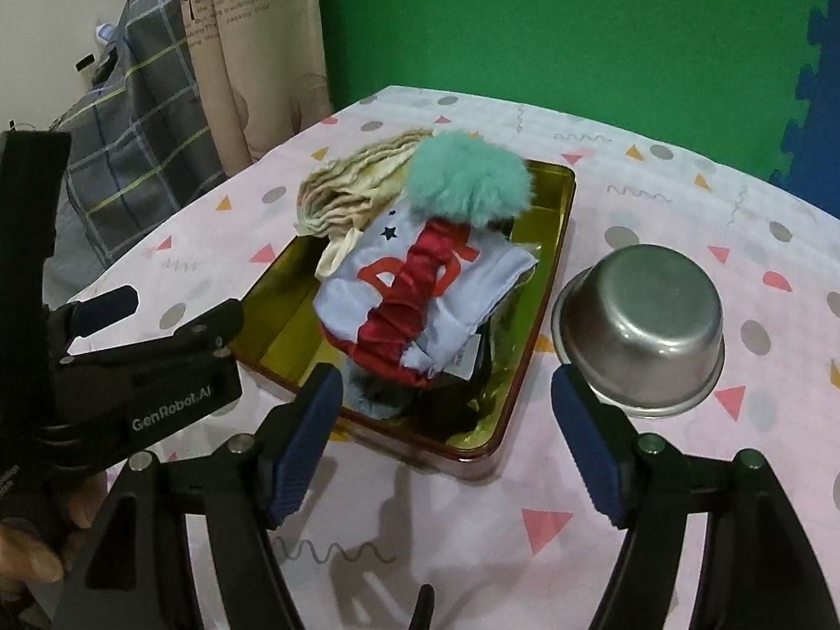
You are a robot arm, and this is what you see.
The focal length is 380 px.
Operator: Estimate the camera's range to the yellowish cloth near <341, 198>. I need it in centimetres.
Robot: 22.4 cm
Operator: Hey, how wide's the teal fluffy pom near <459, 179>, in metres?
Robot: 0.066 m
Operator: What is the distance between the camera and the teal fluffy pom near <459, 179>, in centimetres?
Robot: 18.0 cm
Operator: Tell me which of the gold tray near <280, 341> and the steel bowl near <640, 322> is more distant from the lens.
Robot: the gold tray
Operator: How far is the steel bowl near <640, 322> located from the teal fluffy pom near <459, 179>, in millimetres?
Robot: 125 mm
